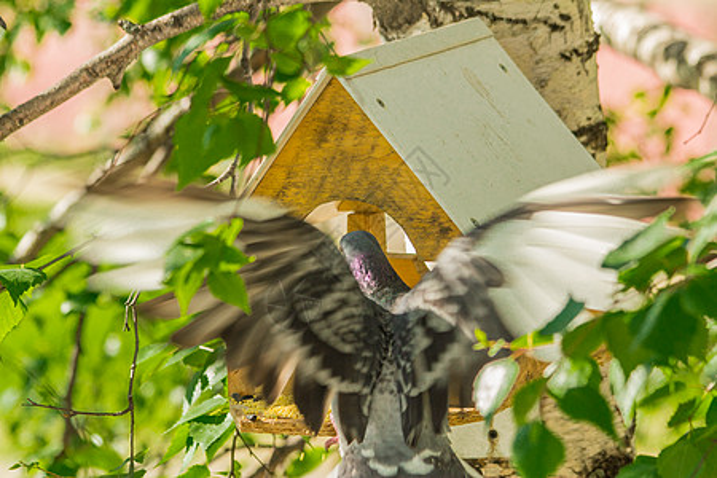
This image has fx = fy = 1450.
0.74 meters of clearance, enough for the birdhouse?
1: No
2: Yes
2
Please report the distance between the lens and the birdhouse.
1: 3.1 meters
2: 1.6 meters
2
